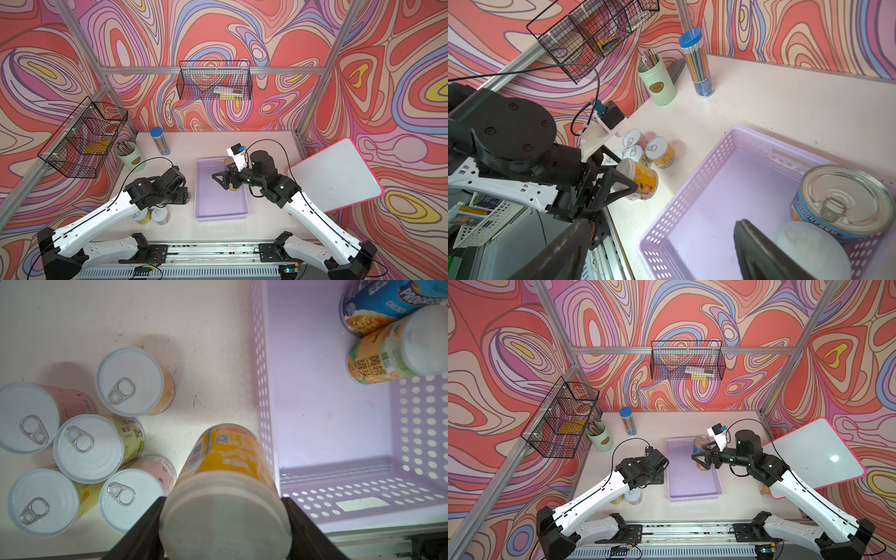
Find how much the small can seen at <811, 252> is above or below the end effector axis, per the wrist camera. Report lengths in millimetres. A rough figure will do. Positive means down.
134
Give me the side offset to the small can seen at <811, 252>, measured from the fingertips. Report lengths in millimetres. A rough figure will do. Use signs: + is right.
198
Going 120 millimeters along the direction the fingers point: short of the small can seen at <811, 252> still? Return a boolean.
False
